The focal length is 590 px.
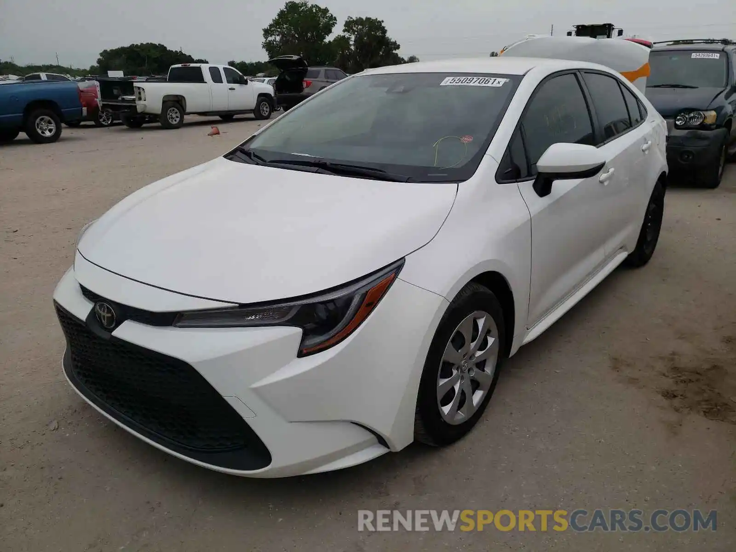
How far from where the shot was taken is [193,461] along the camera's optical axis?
213 cm

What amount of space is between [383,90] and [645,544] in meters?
2.56

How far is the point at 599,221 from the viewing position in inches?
138

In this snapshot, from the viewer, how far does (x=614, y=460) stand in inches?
99.6

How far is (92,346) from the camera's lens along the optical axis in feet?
7.53

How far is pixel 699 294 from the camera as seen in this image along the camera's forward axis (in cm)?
424

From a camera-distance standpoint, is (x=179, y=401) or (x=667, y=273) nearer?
(x=179, y=401)

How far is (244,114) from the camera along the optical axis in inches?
830

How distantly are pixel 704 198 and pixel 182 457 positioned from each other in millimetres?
6932

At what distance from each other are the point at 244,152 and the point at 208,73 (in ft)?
50.3

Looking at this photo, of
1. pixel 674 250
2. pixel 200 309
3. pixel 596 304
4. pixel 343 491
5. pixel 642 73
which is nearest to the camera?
pixel 200 309

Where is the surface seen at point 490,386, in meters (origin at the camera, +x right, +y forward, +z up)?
(0.57, 2.75, -0.52)

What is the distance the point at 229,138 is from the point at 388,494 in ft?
42.2

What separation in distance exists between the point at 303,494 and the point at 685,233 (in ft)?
15.9

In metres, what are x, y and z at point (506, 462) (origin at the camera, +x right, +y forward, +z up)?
(0.59, 2.53, -0.80)

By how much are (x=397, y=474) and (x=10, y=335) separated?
8.78 feet

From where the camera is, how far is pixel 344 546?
2.11m

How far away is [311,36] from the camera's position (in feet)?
257

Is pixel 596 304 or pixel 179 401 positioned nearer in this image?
pixel 179 401

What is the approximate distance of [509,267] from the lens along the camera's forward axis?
263 cm

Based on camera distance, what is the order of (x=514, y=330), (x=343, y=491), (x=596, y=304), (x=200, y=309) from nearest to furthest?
(x=200, y=309)
(x=343, y=491)
(x=514, y=330)
(x=596, y=304)

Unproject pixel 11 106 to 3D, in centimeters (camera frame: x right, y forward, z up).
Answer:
(-738, 1223, 350)

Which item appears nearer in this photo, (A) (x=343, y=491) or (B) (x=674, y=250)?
(A) (x=343, y=491)
